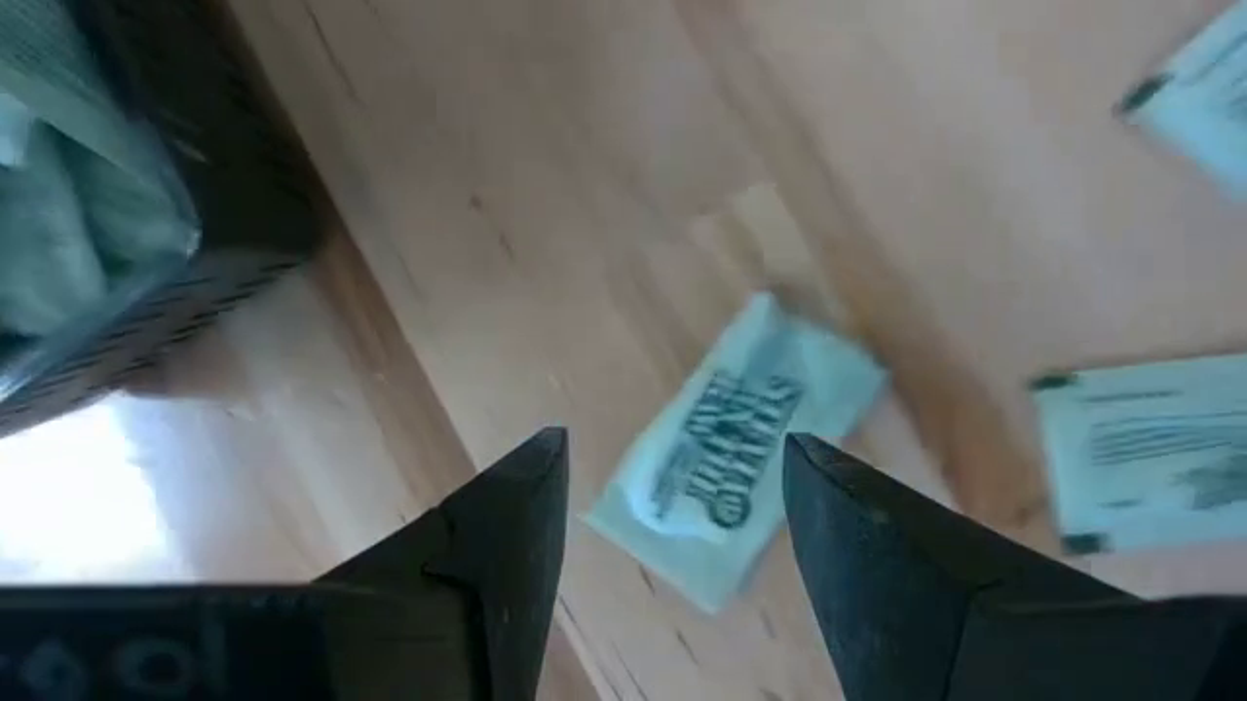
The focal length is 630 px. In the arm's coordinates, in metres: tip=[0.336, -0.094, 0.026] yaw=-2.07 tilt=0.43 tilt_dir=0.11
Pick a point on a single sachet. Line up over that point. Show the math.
Single sachet: at (735, 474)
Going straight down, the gripper lands at: (705, 448)
Offset right in the picture: about 0.006 m
Offset up in the picture: about -0.006 m
Picture right, in the arm's axes = (cos(yaw), sin(yaw)) = (cos(-2.07), sin(-2.07)) = (-0.479, -0.878)
Picture up, in the arm's axes = (-sin(yaw), cos(yaw)) = (0.878, -0.479)
Move = offset right * picture right + offset up * picture up = 0.006 * (-0.479, -0.878) + (-0.006) * (0.878, -0.479) = (-0.008, -0.002) m
New position = tip + move = (0.336, -0.094) + (-0.008, -0.002) = (0.328, -0.096) m
Distance to move = sqrt((-0.008)^2 + (-0.002)^2) = 0.008 m
Lined up before the move (within 0.02 m)? 0.008 < 0.02, so yes
